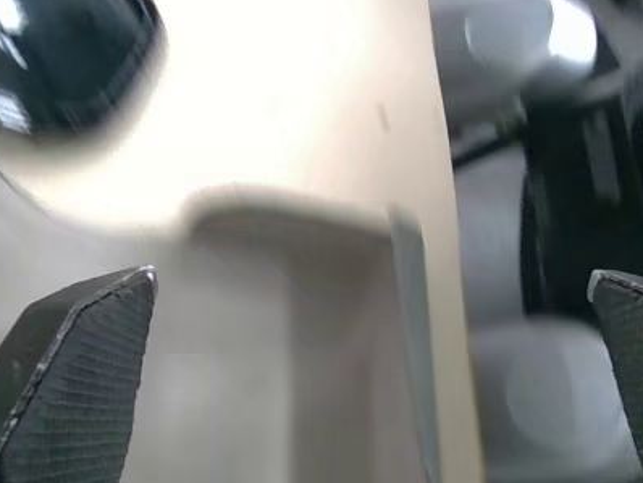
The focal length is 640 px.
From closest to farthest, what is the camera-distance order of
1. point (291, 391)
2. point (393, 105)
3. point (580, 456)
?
point (291, 391) → point (393, 105) → point (580, 456)

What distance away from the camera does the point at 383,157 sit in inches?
7.57

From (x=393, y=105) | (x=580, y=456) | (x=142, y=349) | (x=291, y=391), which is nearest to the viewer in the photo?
(x=142, y=349)

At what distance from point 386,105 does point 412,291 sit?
62 mm

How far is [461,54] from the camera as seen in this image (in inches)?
17.12

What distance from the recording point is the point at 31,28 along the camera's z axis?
0.15 meters

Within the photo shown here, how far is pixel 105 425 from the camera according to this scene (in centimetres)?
8.2

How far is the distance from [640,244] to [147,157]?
0.885 feet

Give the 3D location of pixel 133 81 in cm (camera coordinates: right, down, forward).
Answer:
(-4.9, -4.2, 16.5)

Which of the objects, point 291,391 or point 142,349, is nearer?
point 142,349

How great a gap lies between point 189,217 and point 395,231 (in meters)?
0.06

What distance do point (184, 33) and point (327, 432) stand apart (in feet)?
0.39

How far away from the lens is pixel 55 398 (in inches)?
2.68

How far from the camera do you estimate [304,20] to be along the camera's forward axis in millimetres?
205

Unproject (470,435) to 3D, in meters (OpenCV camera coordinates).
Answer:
(0.039, 0.050, 0.165)

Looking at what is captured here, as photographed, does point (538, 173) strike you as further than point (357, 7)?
Yes

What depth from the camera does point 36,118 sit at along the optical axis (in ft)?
0.49

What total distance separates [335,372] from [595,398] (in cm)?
21.6

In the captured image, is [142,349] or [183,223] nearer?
[142,349]

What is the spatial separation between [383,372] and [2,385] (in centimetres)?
11.2

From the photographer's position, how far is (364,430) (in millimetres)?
157

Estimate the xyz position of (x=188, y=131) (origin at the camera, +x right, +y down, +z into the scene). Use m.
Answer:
(-0.036, -0.030, 0.174)

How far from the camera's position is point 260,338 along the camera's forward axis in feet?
0.52
